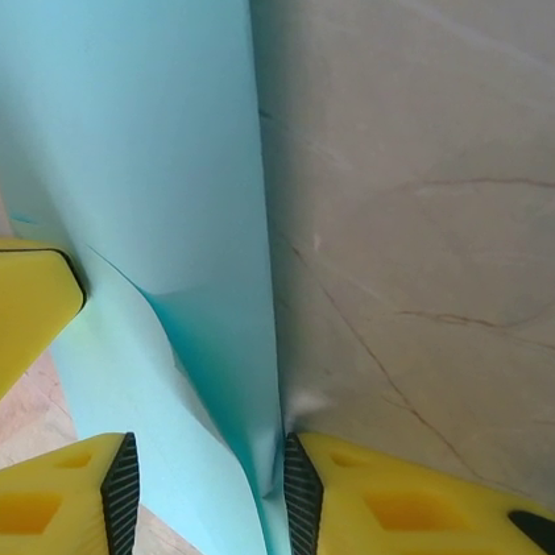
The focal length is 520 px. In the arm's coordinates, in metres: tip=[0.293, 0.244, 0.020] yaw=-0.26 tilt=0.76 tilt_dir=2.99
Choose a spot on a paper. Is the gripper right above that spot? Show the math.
Paper: pixel (108, 62)
Going straight down, the gripper lands at: (247, 426)
Gap right in the picture ~ -0.030 m
Gap up in the picture ~ 0.062 m
Picture right, in the arm's axes = (cos(yaw), sin(yaw)) = (cos(-0.26), sin(-0.26)) = (0.966, -0.257)
Picture up, in the arm's axes = (-sin(yaw), cos(yaw)) = (0.257, 0.966)
Move = gap right * picture right + gap up * picture up = -0.030 * (0.966, -0.257) + 0.062 * (0.257, 0.966) = (-0.013, 0.068) m
Target = tip + move = (0.293, 0.244) + (-0.013, 0.068) = (0.280, 0.312) m
Length of the move = sqrt((-0.013)**2 + 0.068**2) = 0.069 m
Lined up (within 0.02 m)? 0.069 >= 0.02, so no
